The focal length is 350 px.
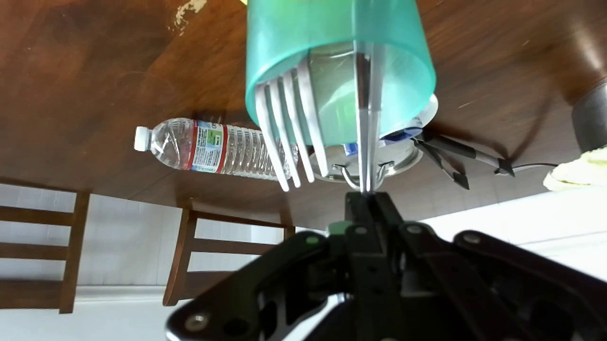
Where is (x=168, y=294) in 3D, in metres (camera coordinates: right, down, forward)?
(-0.364, 0.323, 0.924)

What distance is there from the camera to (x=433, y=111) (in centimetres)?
37.0

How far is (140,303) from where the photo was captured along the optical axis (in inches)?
46.10

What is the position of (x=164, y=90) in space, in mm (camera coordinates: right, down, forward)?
(-150, -89, 369)

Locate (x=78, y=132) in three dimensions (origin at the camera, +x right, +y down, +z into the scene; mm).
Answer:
(-284, -51, 436)

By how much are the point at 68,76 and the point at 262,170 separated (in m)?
0.229

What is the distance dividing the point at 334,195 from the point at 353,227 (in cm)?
63.3

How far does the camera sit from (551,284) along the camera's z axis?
9.8 cm

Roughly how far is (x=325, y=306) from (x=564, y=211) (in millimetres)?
860

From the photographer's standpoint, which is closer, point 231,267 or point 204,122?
point 204,122

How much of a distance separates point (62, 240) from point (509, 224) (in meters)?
1.237

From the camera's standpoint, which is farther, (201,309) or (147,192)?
(147,192)

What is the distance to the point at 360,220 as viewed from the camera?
0.135 m

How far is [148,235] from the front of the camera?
1233 mm

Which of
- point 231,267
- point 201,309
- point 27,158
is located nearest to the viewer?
point 201,309

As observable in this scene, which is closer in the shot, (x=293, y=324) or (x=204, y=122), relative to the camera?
(x=293, y=324)

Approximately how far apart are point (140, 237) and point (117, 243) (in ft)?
0.239

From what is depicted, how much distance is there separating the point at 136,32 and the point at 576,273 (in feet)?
1.080

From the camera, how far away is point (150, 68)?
33.6 centimetres

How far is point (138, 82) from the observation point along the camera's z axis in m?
0.355

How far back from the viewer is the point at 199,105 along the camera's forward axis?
0.401 m

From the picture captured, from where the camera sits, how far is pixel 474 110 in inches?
17.51

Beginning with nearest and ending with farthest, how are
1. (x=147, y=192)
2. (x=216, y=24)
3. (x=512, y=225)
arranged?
(x=216, y=24), (x=147, y=192), (x=512, y=225)
